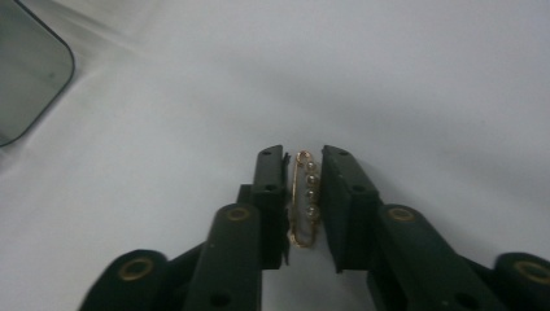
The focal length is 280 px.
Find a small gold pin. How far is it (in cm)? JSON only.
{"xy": [305, 195], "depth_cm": 9.2}
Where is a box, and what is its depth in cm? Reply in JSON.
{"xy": [30, 71], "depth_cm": 14.8}
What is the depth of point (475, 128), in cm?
11.3
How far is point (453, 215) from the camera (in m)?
0.104
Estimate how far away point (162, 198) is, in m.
0.118
